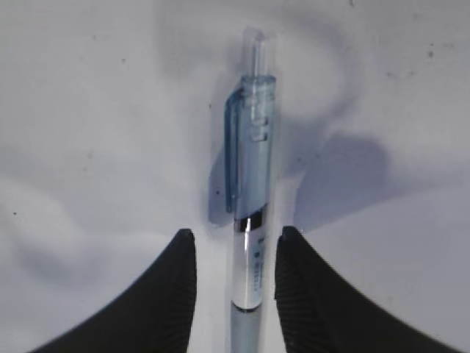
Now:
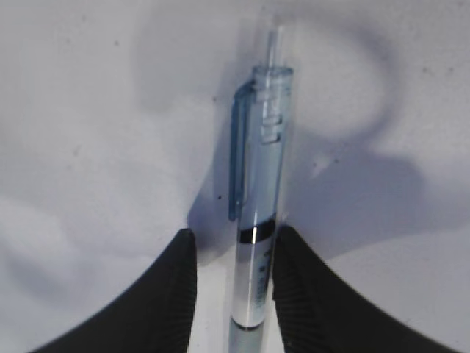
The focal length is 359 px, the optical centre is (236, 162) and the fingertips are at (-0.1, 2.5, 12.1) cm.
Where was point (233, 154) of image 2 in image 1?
[228, 153]
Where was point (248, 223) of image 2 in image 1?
[243, 213]
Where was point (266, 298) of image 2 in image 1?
[263, 284]
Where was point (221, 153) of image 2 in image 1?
[217, 151]
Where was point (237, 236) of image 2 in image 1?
[234, 225]
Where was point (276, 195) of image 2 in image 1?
[267, 187]
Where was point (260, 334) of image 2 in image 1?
[258, 315]
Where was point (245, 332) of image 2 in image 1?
[245, 314]
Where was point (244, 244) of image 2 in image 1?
[240, 233]
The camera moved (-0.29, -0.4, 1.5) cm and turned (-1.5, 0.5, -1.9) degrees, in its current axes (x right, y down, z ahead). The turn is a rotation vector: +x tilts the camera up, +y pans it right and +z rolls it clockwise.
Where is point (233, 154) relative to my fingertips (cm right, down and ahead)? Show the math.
Same point in image 1: (228, 153)
Lens distortion: small
Without the rotation = (228, 153) rotated by (1.5, -0.5, 1.9) degrees = (225, 143)
Shift in y = 143 - 154 = -11 px
Pixels from centre = 143 - 162 = -19 px
Depth = (focal length * move down - pixels from centre * move ahead) / shift = (359 * (-0.4) - (-19) * 1.5) / (-11) = (-143.6 - (-28.5)) / (-11) = -115.1 / (-11) = 10.5 cm
Right of the camera = (x - centre x) * depth / focal length = (233 - 236) * 10.5 / 359 = -0.1 cm
Down from the camera = (y - centre y) * depth / focal length = (154 - 162) * 10.5 / 359 = -0.2 cm
From the fingertips = (right, down, depth) - fingertips = (-0.1, -0.2, 10.5) - (-0.1, 2.5, 12.1) = (0.0, -2.7, -1.6) cm
If I closed now, would that point be between the fingertips? no
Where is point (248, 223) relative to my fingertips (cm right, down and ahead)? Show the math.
Same point in image 1: (243, 213)
Lens distortion: small
Without the rotation = (243, 213) rotated by (1.5, -0.5, 1.9) degrees = (238, 204)
Shift in y = 204 - 223 = -19 px
Pixels from centre = 204 - 162 = 42 px
Depth = (focal length * move down - pixels from centre * move ahead) / shift = (359 * (-0.4) - 42 * 1.5) / (-19) = (-143.6 - 63) / (-19) = -206.6 / (-19) = 10.9 cm
Right of the camera = (x - centre x) * depth / focal length = (248 - 236) * 10.9 / 359 = 0.4 cm
Down from the camera = (y - centre y) * depth / focal length = (223 - 162) * 10.9 / 359 = 1.9 cm
From the fingertips = (right, down, depth) - fingertips = (0.4, 1.9, 10.9) - (-0.1, 2.5, 12.1) = (0.5, -0.6, -1.2) cm
If I closed now, would that point be between the fingertips? maybe
